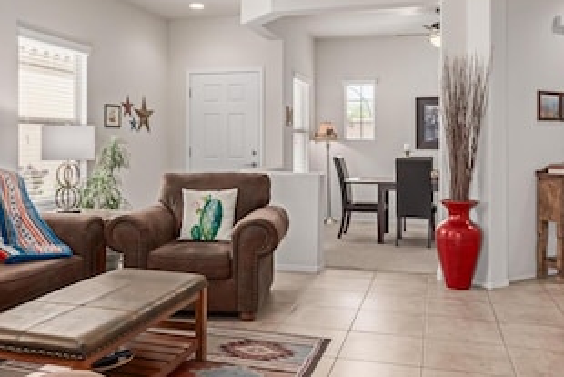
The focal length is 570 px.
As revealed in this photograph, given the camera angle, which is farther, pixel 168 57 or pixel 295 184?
pixel 168 57

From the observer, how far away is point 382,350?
10.8 feet

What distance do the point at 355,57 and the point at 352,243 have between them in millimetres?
2895

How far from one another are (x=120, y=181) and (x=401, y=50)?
4345mm

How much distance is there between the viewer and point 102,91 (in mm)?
5425

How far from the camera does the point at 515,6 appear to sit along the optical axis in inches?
185

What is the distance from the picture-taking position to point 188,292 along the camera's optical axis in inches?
112

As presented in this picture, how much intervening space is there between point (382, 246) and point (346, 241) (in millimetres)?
501

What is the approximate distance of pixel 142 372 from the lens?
8.95 ft

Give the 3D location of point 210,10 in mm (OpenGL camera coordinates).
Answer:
(-809, 2004, -6209)

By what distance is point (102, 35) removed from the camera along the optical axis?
5388 mm

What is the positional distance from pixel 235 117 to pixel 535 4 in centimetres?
329

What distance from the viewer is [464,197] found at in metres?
4.58

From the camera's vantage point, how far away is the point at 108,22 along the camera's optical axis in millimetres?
5466

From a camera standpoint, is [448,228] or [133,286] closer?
[133,286]

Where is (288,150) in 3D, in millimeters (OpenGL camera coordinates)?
(70, 481, -6945)

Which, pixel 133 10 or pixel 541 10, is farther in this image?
pixel 133 10

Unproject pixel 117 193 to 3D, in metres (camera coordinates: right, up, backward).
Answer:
(-1.44, -0.04, -4.95)

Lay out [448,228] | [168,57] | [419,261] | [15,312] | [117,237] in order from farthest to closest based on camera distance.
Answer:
[168,57], [419,261], [448,228], [117,237], [15,312]

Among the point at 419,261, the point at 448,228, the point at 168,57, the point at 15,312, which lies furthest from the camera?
the point at 168,57

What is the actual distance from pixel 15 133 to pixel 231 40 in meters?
2.92

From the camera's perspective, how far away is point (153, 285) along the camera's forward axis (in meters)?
2.83

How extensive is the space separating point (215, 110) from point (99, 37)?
5.59 ft
